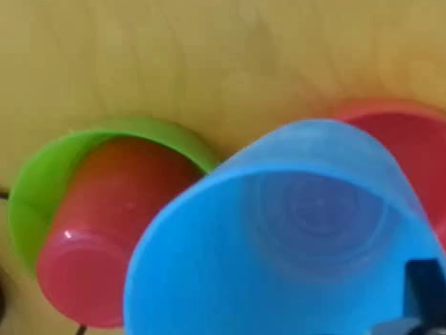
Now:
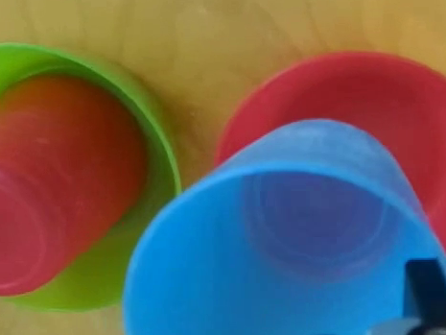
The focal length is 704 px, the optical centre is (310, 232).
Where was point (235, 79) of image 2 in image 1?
[274, 126]
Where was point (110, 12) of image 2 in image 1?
[167, 84]
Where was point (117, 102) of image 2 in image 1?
[179, 155]
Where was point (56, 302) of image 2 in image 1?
hidden
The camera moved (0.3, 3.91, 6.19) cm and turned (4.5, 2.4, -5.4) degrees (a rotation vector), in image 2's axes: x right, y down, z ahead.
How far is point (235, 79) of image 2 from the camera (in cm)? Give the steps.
Same point in image 1: (274, 126)
Lens distortion: small
Without the rotation = (274, 126) rotated by (-4.5, -2.4, 5.4) degrees = (252, 177)
Parallax in y = 177 - 79 = 98 px
Pixels from centre = 177 - 232 = -55 px
Depth = (focal length * move down - pixels from centre * move ahead) / parallax = (704 * 3.91 - (-55) * 6.19) / 98 = (2752.64 - (-340.45)) / 98 = 3093.09 / 98 = 31.6 cm
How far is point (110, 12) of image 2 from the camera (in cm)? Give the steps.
Same point in image 1: (167, 84)
Lens distortion: small
Without the rotation = (167, 84) rotated by (-4.5, -2.4, 5.4) degrees = (150, 126)
Parallax in y = 126 - 12 = 114 px
Pixels from centre = 126 - 232 = -106 px
Depth = (focal length * move down - pixels from centre * move ahead) / parallax = (704 * 3.91 - (-106) * 6.19) / 114 = (2752.64 - (-656.14)) / 114 = 3408.78 / 114 = 29.9 cm
